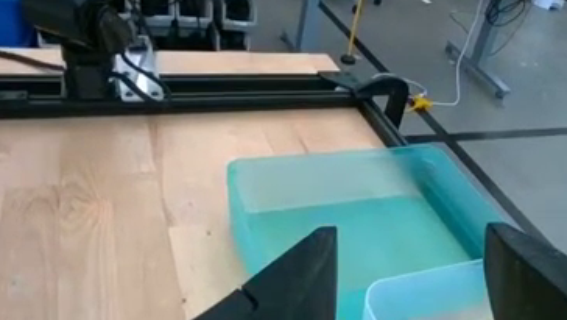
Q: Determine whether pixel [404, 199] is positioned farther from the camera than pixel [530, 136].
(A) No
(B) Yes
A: A
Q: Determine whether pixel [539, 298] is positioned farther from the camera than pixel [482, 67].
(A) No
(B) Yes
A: A
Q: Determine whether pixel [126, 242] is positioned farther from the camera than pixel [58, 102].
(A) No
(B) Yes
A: A
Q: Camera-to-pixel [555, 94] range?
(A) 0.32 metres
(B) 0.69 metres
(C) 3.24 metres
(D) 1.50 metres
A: C
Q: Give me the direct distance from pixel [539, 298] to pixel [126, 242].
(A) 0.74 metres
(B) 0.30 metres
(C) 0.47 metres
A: C
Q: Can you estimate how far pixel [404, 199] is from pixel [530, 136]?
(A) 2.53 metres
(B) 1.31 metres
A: A
